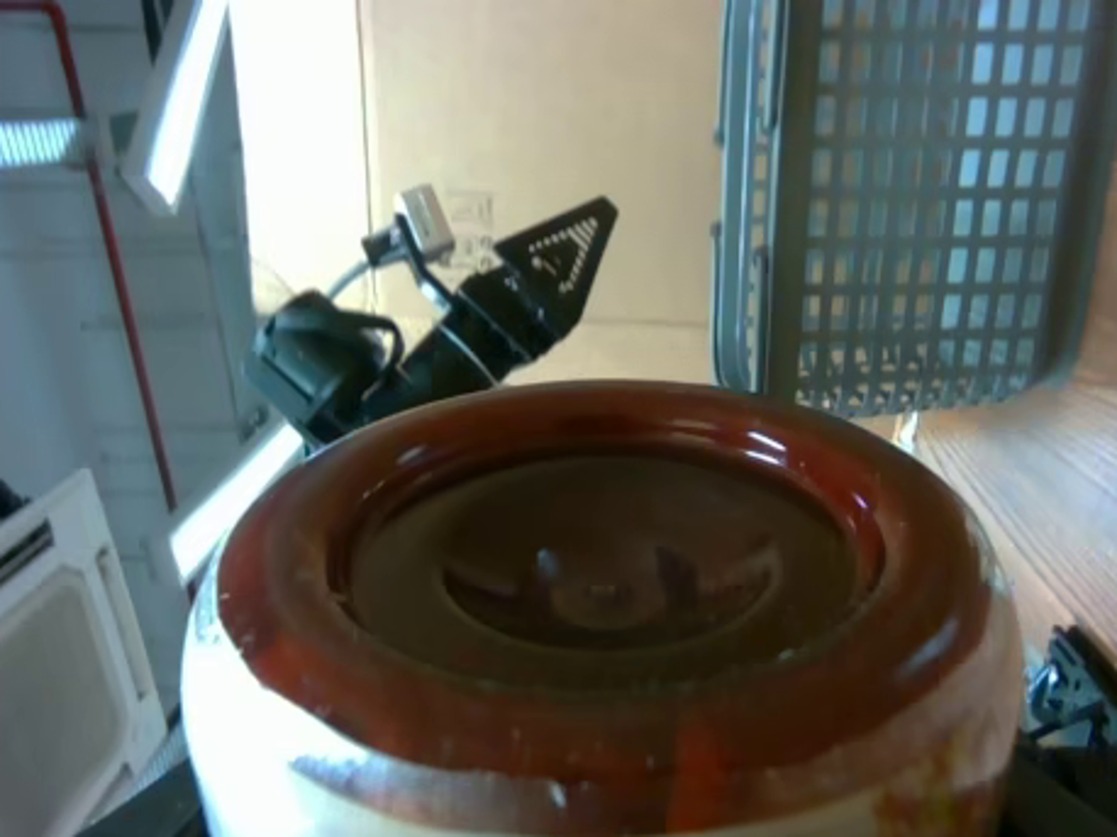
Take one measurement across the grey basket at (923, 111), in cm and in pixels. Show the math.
Physical size ≈ 35.2 cm
Edge pixels: (722, 204), (1100, 210)
Apparent size = √((1100 - 722)² + (210 - 204)²) = 378 px
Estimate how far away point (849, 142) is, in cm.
57.0
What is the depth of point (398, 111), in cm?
88.9
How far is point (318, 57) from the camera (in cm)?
87.0
